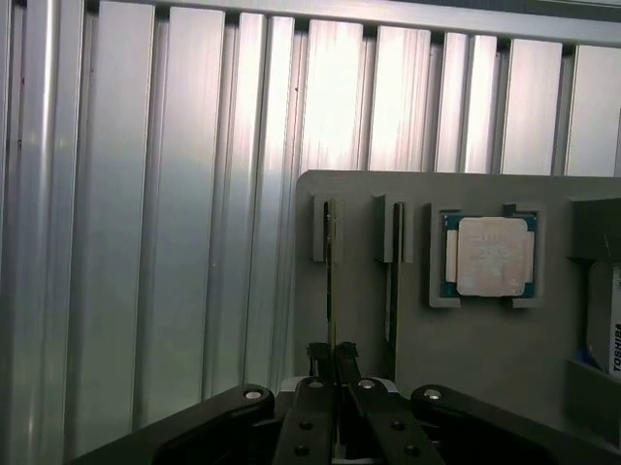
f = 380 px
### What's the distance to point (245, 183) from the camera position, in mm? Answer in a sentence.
Point (245, 183) has a depth from the camera of 221 millimeters.

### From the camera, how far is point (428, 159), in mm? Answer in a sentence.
The range from the camera to point (428, 159) is 224 millimeters.

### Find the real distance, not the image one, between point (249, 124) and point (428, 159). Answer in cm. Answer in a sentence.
The Euclidean distance from point (249, 124) to point (428, 159) measures 10.6 centimeters.

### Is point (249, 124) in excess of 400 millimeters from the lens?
no

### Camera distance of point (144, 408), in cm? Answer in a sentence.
From where the picture was taken, point (144, 408) is about 22.3 centimeters away.

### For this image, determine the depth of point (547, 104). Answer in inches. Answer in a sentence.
The estimated depth of point (547, 104) from the camera is 8.9 inches.

